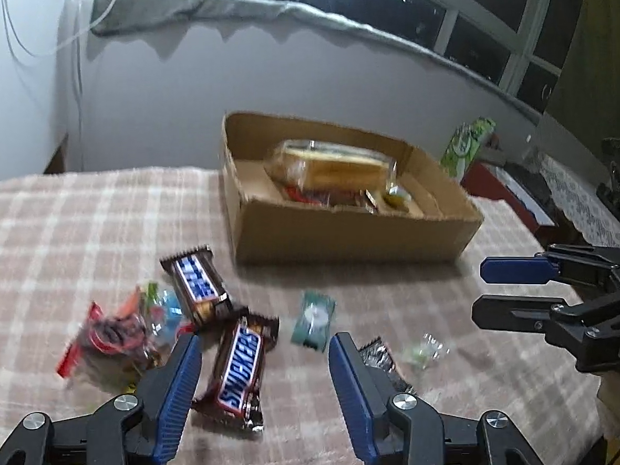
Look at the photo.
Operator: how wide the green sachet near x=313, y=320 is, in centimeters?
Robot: I'd put it at 2.4 centimeters.
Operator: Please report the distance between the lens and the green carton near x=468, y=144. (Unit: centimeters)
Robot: 81.1 centimeters.
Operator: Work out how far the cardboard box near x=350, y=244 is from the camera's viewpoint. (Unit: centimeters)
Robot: It's about 25.3 centimeters away.
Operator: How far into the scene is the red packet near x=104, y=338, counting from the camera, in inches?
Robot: Its depth is about 6.1 inches.
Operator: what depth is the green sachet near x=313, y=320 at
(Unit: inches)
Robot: That's 8.8 inches.
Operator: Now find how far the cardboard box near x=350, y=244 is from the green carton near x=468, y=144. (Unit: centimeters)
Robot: Estimated: 85.8 centimeters.
